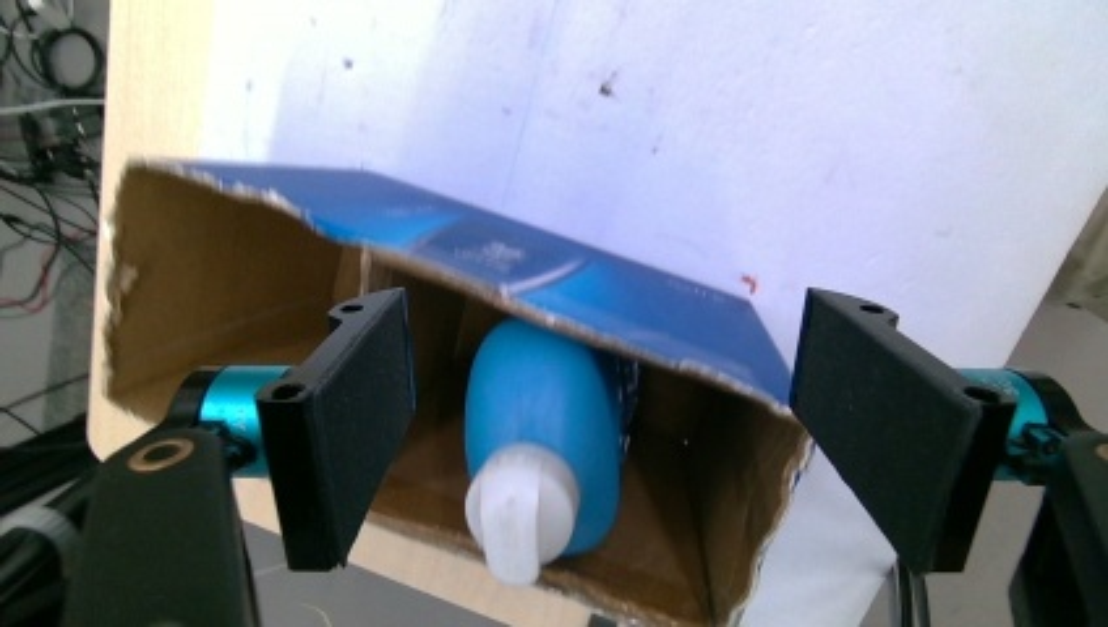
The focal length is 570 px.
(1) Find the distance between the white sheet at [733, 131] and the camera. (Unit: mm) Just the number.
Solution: 309
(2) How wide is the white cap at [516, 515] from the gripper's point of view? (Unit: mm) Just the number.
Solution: 33
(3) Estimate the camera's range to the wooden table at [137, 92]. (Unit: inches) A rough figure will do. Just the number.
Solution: 15
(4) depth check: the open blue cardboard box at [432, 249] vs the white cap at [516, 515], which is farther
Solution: open blue cardboard box
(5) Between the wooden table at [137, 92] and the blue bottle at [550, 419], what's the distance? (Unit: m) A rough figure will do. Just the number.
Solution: 0.39
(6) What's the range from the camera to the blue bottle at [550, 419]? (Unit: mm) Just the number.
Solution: 184
